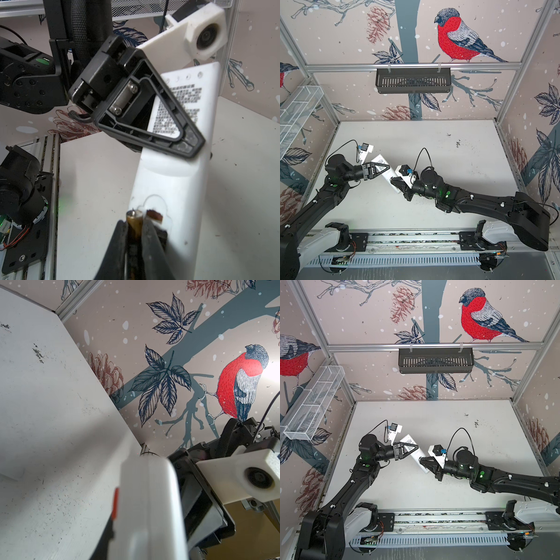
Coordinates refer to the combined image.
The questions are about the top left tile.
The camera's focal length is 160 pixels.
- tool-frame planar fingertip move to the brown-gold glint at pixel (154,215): Right by 14 millimetres, up by 3 millimetres.
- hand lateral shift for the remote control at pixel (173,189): Right by 25 millimetres.
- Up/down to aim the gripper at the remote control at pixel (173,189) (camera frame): Up.
